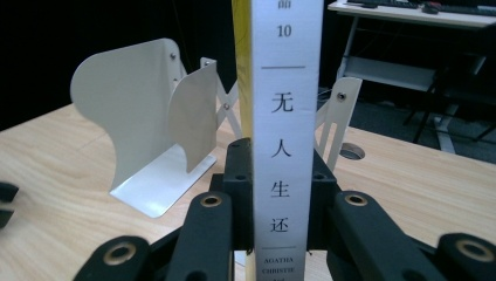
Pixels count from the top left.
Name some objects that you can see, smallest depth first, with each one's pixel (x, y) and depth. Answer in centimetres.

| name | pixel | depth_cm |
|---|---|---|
| white metal bookend | [336, 114] | 27.9 |
| white metal bookend | [159, 121] | 38.3 |
| black chair | [460, 81] | 149.8 |
| white desk | [418, 79] | 162.4 |

